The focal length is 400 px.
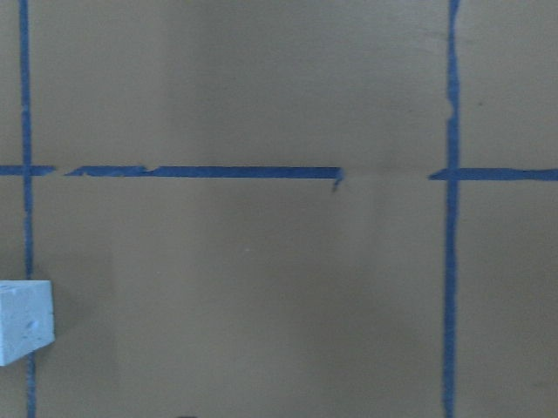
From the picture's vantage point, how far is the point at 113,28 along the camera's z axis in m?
0.377

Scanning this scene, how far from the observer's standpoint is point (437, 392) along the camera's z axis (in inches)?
13.32

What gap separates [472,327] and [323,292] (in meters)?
0.126

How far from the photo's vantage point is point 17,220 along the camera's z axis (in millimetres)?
403

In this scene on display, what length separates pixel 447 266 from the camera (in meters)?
0.334

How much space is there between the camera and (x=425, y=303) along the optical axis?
0.338 m

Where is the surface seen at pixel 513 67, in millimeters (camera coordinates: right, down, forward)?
(186, -112, 321)

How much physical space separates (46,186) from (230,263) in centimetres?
20.0

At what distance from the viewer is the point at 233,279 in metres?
0.365

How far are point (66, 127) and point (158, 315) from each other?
201mm

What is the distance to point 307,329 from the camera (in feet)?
1.165

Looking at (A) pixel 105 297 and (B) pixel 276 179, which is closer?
(B) pixel 276 179

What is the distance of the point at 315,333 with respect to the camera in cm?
35.4

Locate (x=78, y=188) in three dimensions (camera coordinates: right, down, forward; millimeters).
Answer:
(-194, -19, 389)

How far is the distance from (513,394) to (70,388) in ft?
1.331

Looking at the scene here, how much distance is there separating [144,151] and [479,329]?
332mm

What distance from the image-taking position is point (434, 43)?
330 millimetres

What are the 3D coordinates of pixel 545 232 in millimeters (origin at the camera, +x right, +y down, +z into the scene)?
(212, 20, 322)

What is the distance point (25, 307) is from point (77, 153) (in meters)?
0.149

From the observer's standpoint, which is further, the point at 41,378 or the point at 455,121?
the point at 41,378

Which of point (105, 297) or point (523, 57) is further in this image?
point (105, 297)
